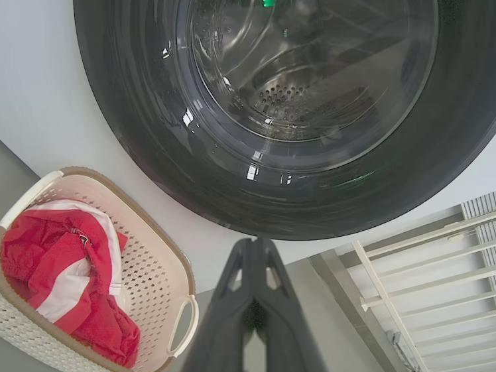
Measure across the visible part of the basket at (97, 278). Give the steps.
True size ~ 25.7 cm
Endpoints: (37, 358), (146, 214)
Apparent size = sqrt((146 - 37)**2 + (358 - 214)**2) = 181 px
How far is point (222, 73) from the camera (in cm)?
44.6
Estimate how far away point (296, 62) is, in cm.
42.7
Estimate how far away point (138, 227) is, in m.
0.564
